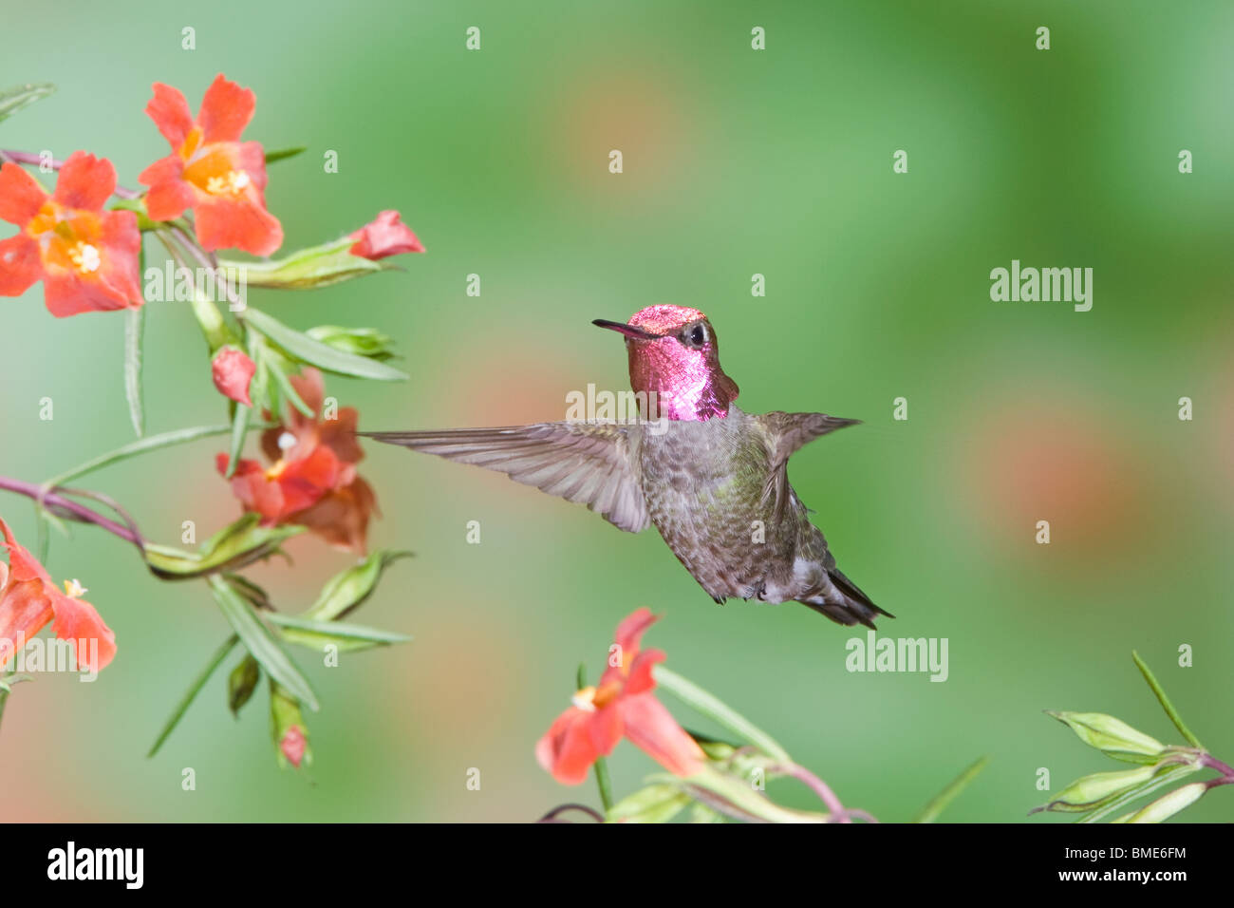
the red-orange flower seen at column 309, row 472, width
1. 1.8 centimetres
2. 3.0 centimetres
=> 2
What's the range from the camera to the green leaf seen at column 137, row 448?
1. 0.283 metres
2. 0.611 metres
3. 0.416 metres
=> 1
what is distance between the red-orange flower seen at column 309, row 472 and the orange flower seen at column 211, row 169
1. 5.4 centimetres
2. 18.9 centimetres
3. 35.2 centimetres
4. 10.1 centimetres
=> 1
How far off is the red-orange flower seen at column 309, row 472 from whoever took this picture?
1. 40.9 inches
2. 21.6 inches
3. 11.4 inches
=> 3
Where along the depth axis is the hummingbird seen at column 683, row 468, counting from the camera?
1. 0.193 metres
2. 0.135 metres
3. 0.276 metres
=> 3
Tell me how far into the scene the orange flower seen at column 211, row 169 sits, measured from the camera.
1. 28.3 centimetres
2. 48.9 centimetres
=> 1
